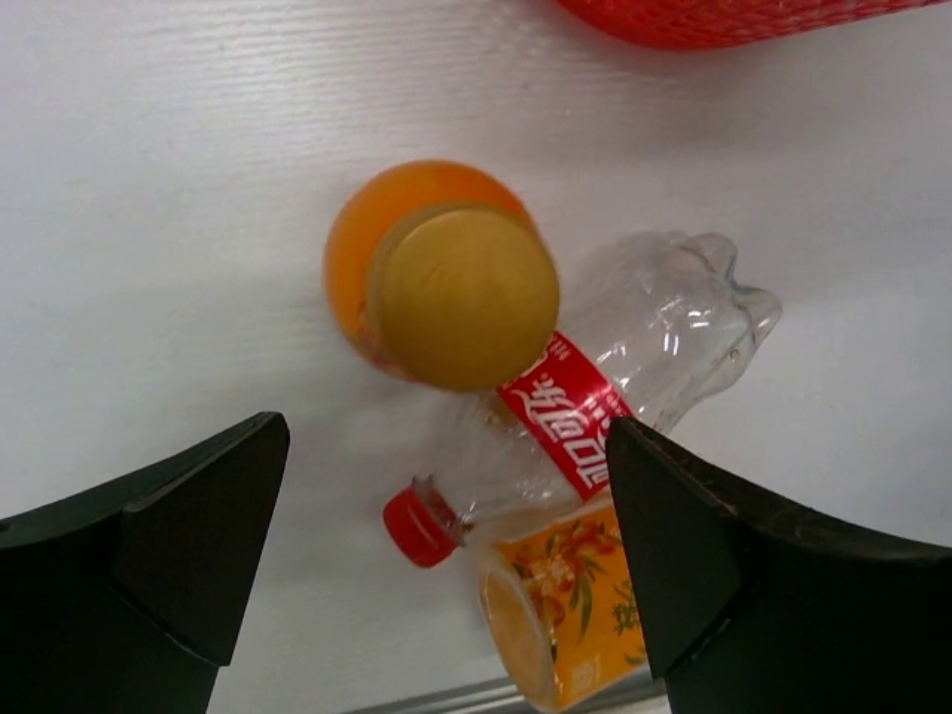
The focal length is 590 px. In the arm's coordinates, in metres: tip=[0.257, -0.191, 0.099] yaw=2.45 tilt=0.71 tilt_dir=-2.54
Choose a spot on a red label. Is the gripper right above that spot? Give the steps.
Red label: pixel (563, 400)
Spot straight below the gripper: (402, 359)
Gap right in the picture ~ 0.046 m
Gap up in the picture ~ -0.005 m
Picture right, in the arm's axes = (cos(yaw), sin(yaw)) = (cos(2.45), sin(2.45)) = (-0.770, 0.638)
Picture up, in the arm's axes = (-sin(yaw), cos(yaw)) = (-0.638, -0.770)
Move = gap right * picture right + gap up * picture up = 0.046 * (-0.770, 0.638) + (-0.005) * (-0.638, -0.770) = (-0.032, 0.033) m
Goal = tip + move = (0.257, -0.191) + (-0.032, 0.033) = (0.225, -0.158) m
Distance to move = sqrt((-0.032)**2 + 0.033**2) = 0.046 m
Lined up (within 0.02 m)? 0.046 >= 0.02, so no
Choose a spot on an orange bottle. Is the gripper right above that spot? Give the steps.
Orange bottle: pixel (441, 278)
Spot straight below the gripper: (402, 359)
Gap right in the picture ~ -0.006 m, after correcting for the viewing angle (in raw pixels, the point is right of the landing spot)
Gap up in the picture ~ 0.040 m
Picture right, in the arm's axes = (cos(yaw), sin(yaw)) = (cos(2.45), sin(2.45)) = (-0.770, 0.638)
Picture up, in the arm's axes = (-sin(yaw), cos(yaw)) = (-0.638, -0.770)
Move = gap right * picture right + gap up * picture up = -0.006 * (-0.770, 0.638) + 0.040 * (-0.638, -0.770) = (-0.021, -0.035) m
Goal = tip + move = (0.257, -0.191) + (-0.021, -0.035) = (0.236, -0.226) m
Distance to move = sqrt((-0.021)**2 + (-0.035)**2) = 0.041 m
Lined up (within 0.02 m)? 0.041 >= 0.02, so no
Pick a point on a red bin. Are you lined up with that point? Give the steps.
Red bin: pixel (649, 29)
Spot straight below the gripper: (402, 359)
Gap right in the picture ~ 0.086 m
Gap up in the picture ~ 0.120 m
Picture right, in the arm's axes = (cos(yaw), sin(yaw)) = (cos(2.45), sin(2.45)) = (-0.770, 0.638)
Picture up, in the arm's axes = (-sin(yaw), cos(yaw)) = (-0.638, -0.770)
Move = gap right * picture right + gap up * picture up = 0.086 * (-0.770, 0.638) + 0.120 * (-0.638, -0.770) = (-0.143, -0.038) m
Goal = tip + move = (0.257, -0.191) + (-0.143, -0.038) = (0.114, -0.229) m
Distance to move = sqrt((-0.143)**2 + (-0.038)**2) = 0.148 m
Lined up (within 0.02 m)? 0.148 >= 0.02, so no
